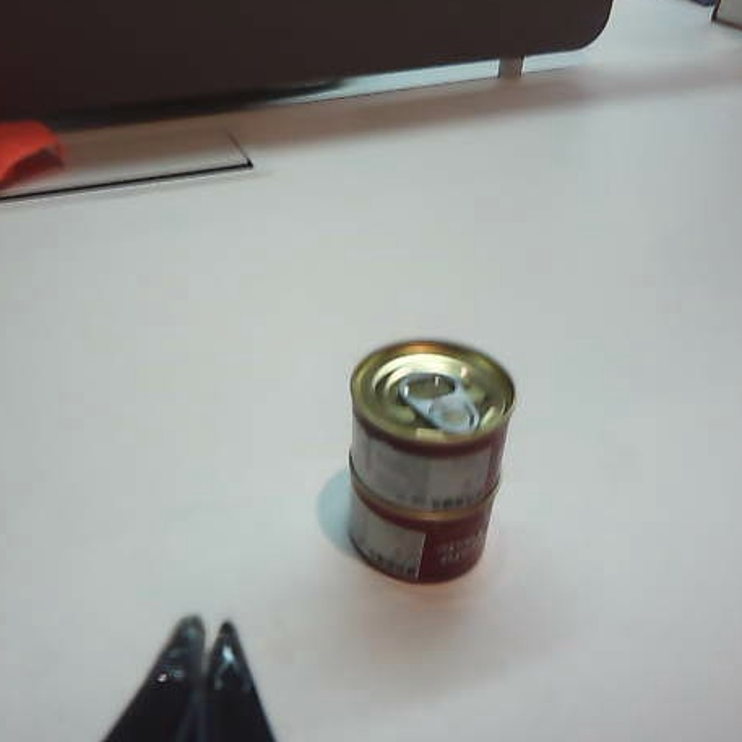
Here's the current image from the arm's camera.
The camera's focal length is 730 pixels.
The physical width of the can located at (434, 401) comes out to 5.0 centimetres.
The length of the can located at (434, 401) is about 8.5 centimetres.
